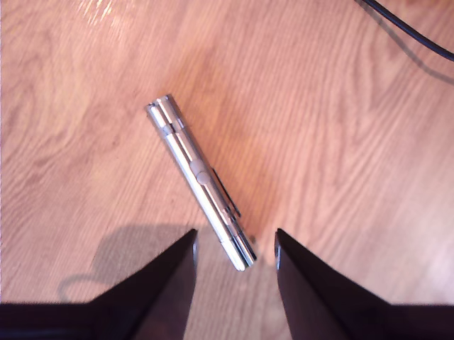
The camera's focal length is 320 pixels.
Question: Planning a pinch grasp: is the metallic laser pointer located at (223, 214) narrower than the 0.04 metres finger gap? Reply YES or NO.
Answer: YES

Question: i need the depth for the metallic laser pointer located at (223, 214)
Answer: About 7.2 inches

